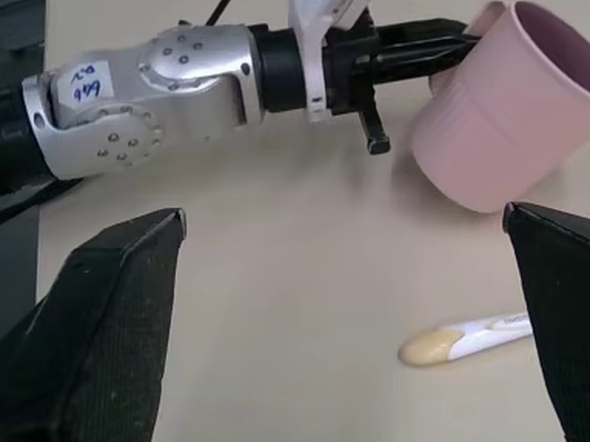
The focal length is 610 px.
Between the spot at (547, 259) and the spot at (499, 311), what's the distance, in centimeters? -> They're about 25.2 centimeters apart.
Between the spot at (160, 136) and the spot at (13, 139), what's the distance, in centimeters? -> They're about 7.1 centimeters apart.
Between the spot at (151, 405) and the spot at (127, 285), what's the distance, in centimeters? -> They're about 2.0 centimeters apart.
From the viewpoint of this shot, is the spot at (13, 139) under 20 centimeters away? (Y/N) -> N.
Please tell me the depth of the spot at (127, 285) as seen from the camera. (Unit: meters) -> Its depth is about 0.075 meters.
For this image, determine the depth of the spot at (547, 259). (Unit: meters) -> Somewhere near 0.087 meters.
